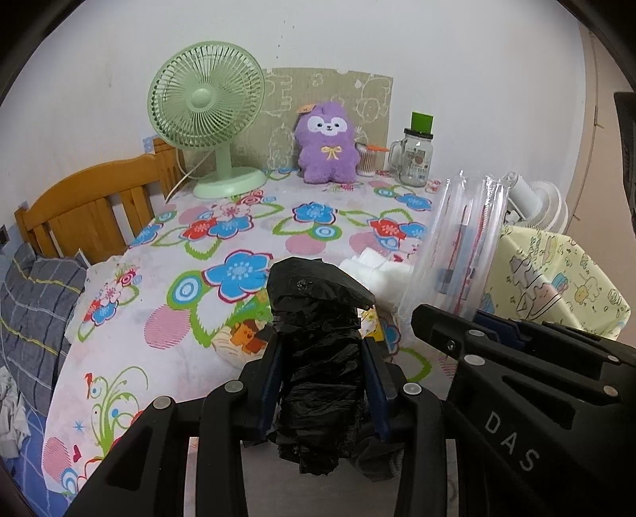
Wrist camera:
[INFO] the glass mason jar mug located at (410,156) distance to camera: 49.4 centimeters
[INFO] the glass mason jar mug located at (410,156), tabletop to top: 12.1 centimeters
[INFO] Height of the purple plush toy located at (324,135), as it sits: 16.2 centimeters
